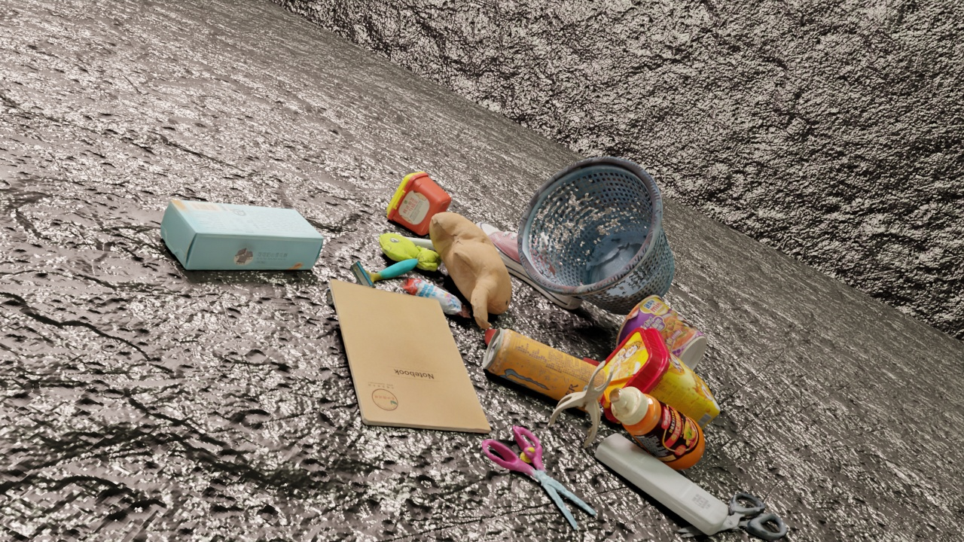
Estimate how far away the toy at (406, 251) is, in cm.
103.9
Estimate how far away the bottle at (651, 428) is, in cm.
79.7
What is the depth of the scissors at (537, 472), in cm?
68.5
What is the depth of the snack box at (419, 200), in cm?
117.3
